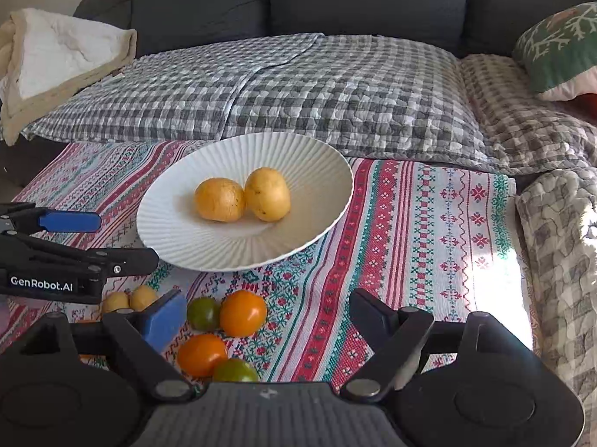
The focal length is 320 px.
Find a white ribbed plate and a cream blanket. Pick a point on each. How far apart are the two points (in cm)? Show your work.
White ribbed plate: at (182, 246), depth ≈ 27.6 cm
Cream blanket: at (52, 54), depth ≈ 99.2 cm
Difference in the image plane ≈ 107.8 cm
Depth difference = 99.2 - 27.6 = 71.6 cm
Straight-line distance = √(difference in the image plane² + depth difference²) = √(107.8² + 71.6²) = 129.4 cm
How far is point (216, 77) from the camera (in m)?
0.509
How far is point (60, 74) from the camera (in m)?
0.964
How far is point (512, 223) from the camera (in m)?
0.249
